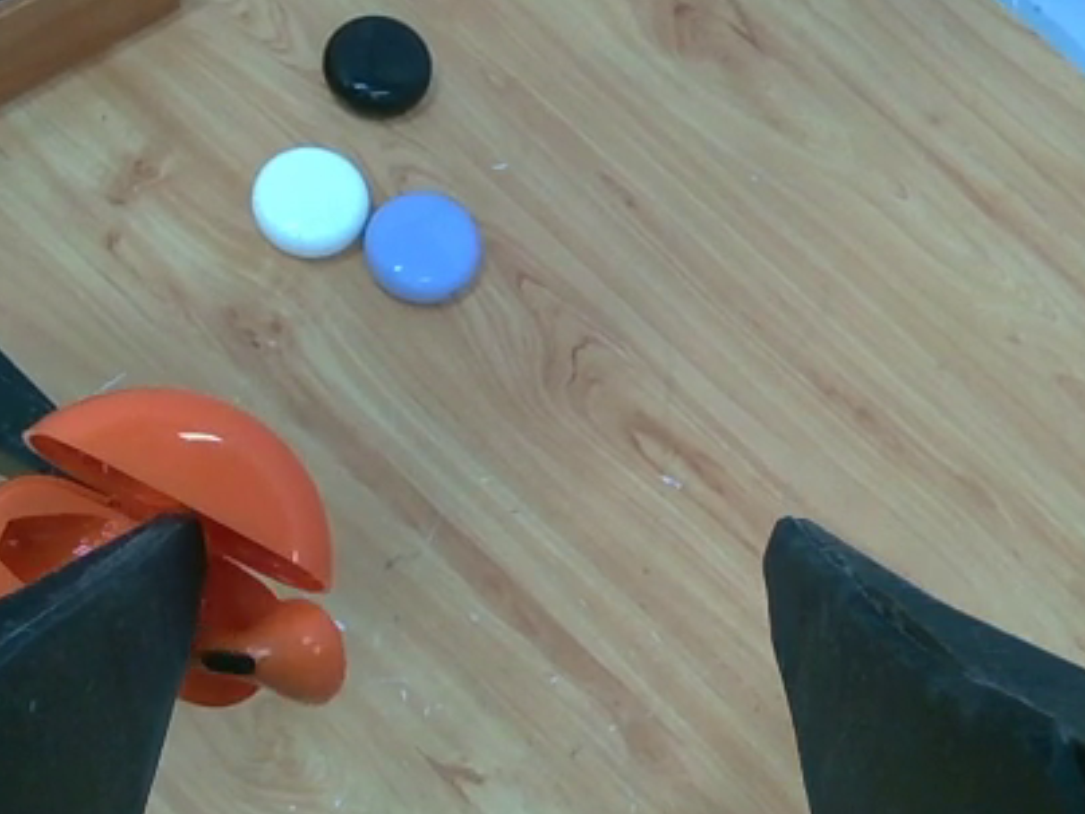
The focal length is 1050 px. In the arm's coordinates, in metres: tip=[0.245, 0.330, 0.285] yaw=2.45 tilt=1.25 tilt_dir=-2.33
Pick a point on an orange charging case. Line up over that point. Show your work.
Orange charging case: at (143, 455)
Going straight down, the gripper lands at: (377, 716)
Gap right in the image ≈ -0.046 m
Gap up in the image ≈ 0.009 m
Image right, in the arm's axes = (cos(yaw), sin(yaw)) = (cos(2.45), sin(2.45)) = (-0.770, 0.638)
Image up, in the arm's axes = (-sin(yaw), cos(yaw)) = (-0.638, -0.770)
Move = gap right × image right + gap up × image up = -0.046 × (-0.770, 0.638) + 0.009 × (-0.638, -0.770) = (0.030, -0.036) m
New position = tip + move = (0.245, 0.330) + (0.030, -0.036) = (0.275, 0.294) m
Length of the move = √(0.030² + (-0.036)²) = 0.047 m
Lined up before moving (within 0.02 m)? 0.047 ≥ 0.02, so no
